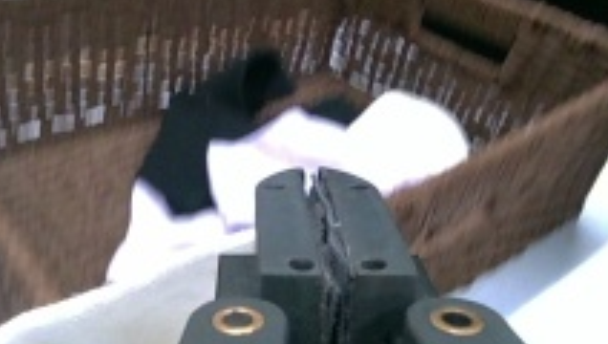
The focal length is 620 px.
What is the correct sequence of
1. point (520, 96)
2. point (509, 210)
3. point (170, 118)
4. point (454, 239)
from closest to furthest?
point (454, 239) < point (509, 210) < point (170, 118) < point (520, 96)

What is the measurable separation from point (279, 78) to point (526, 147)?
0.18 metres

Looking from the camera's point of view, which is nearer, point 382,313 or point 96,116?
point 382,313

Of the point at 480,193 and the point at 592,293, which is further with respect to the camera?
the point at 592,293

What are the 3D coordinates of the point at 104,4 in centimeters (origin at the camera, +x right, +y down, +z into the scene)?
(-13.0, -10.9, 39.6)

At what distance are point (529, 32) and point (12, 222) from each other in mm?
352

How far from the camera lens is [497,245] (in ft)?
1.21

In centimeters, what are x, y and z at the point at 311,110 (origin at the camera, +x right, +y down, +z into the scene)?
(0.5, -4.8, 48.9)

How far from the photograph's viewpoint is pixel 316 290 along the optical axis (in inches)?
3.10

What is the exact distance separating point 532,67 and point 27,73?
13.18 inches

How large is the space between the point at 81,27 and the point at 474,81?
0.28 metres

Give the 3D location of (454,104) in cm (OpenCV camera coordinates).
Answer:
(11.5, -5.2, 49.3)

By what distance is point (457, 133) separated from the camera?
18.48 inches

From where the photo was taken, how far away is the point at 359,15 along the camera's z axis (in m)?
0.53

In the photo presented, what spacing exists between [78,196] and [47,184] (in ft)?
0.07

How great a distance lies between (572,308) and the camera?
14.69 inches

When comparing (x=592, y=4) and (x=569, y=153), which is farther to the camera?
(x=592, y=4)

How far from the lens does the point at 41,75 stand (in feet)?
1.28

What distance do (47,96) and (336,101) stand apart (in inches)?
8.76

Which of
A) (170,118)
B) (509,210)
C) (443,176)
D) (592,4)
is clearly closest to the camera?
(443,176)

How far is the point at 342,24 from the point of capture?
549 mm

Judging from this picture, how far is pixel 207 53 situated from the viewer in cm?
47.4

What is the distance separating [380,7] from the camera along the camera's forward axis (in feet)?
1.69
